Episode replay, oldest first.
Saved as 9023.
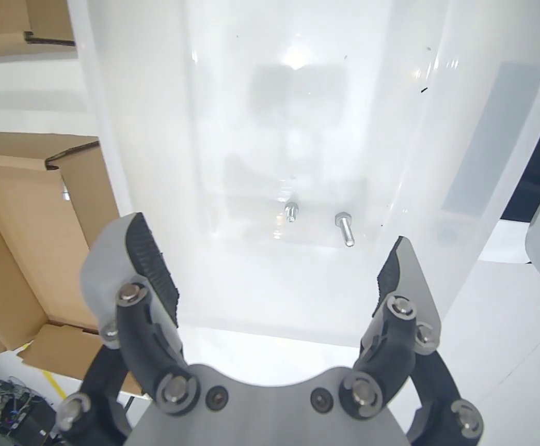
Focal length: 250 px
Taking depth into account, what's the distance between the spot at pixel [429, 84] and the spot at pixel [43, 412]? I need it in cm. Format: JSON {"result_cm": 417.1}
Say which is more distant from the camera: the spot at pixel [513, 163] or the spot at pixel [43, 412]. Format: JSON {"result": "spot at pixel [43, 412]"}
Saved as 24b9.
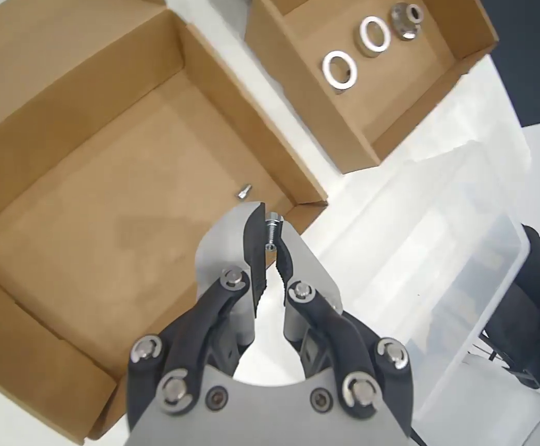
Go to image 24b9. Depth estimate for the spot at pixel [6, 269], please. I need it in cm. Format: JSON {"result_cm": 22.3}
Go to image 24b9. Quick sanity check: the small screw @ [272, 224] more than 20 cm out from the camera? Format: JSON {"result": false}
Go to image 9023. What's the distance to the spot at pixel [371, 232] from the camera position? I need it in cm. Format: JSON {"result_cm": 23.3}
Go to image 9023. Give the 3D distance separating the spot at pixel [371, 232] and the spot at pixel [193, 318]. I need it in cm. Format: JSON {"result_cm": 24.9}
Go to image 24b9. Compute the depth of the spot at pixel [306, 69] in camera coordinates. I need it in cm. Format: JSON {"result_cm": 24.9}
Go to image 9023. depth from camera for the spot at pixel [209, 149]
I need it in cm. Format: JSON {"result_cm": 21.1}
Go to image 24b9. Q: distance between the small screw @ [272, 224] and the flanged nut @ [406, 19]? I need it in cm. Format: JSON {"result_cm": 41.2}
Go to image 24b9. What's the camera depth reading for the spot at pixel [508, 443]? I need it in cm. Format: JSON {"result_cm": 30.2}
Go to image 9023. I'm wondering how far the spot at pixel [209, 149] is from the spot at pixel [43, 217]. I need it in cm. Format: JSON {"result_cm": 22.8}
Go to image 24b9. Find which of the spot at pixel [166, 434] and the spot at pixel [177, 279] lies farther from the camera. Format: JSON {"result": "spot at pixel [177, 279]"}
